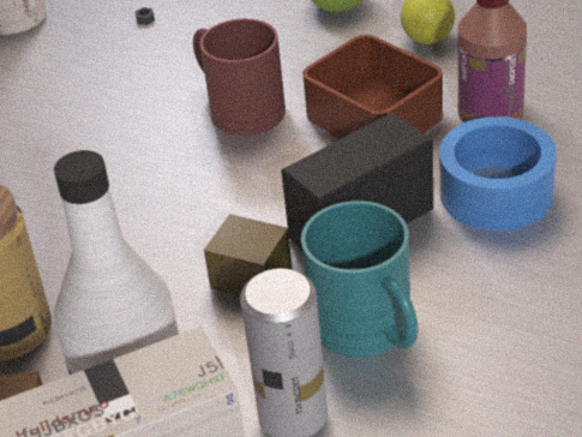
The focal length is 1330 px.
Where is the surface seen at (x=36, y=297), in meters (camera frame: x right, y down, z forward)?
(-0.204, 0.063, 1.068)

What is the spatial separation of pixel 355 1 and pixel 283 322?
595 mm

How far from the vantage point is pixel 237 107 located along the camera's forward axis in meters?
1.27

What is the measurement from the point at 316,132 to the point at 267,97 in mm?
59

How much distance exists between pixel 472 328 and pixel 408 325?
0.09 m

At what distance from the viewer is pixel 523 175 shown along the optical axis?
1.13m

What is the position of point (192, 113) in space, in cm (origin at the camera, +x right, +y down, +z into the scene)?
(-9.8, -10.5, 132.5)

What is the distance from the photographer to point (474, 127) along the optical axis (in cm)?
119.0

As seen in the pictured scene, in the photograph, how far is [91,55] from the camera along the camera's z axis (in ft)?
4.66

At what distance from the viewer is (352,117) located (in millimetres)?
1241

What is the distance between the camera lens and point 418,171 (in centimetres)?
114.2

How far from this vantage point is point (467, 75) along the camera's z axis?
1235 millimetres

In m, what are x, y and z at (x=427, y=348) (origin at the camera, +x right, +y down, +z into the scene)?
(0.109, 0.104, 1.057)

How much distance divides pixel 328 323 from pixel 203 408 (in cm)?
30.9

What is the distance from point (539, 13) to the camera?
141.0 centimetres

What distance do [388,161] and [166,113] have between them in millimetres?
303

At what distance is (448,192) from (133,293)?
1.375 feet

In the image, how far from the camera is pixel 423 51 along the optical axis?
137.5 cm
